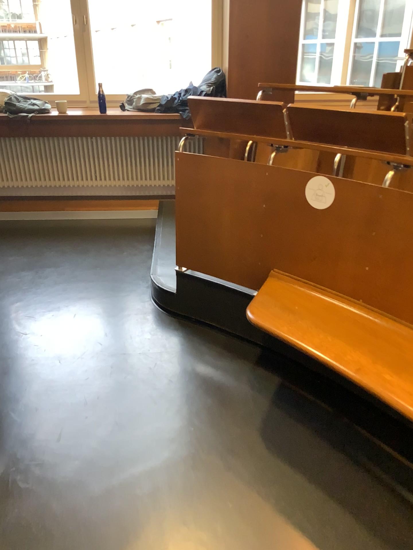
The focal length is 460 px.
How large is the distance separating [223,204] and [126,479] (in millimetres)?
1316

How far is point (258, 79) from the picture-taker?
13.0 feet

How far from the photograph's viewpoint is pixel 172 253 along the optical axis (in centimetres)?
319

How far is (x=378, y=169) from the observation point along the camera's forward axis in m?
1.82

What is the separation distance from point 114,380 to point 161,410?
0.33 m

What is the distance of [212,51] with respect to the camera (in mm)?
4523

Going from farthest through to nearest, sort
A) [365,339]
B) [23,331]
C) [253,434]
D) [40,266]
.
1. [40,266]
2. [23,331]
3. [253,434]
4. [365,339]

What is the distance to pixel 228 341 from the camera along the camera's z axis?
8.40 feet

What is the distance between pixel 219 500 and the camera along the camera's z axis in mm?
1645

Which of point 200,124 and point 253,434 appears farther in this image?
point 200,124

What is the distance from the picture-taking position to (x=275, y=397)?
2.14 m

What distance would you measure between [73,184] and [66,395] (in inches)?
115

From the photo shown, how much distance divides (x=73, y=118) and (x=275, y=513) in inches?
143

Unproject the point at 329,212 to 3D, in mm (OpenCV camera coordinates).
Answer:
(523, -239, 1931)

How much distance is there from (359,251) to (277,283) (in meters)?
0.41

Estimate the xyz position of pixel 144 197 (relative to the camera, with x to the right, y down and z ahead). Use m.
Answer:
(-0.63, -0.73, 4.68)

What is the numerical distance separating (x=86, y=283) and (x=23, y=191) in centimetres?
188

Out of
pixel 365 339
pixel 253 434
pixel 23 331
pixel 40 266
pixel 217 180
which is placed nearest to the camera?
pixel 365 339

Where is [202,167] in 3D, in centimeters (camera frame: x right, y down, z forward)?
(-2, -51, 229)

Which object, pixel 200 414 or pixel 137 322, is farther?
pixel 137 322

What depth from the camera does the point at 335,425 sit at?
1.98 metres

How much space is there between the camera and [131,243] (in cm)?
389

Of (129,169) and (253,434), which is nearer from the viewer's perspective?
(253,434)
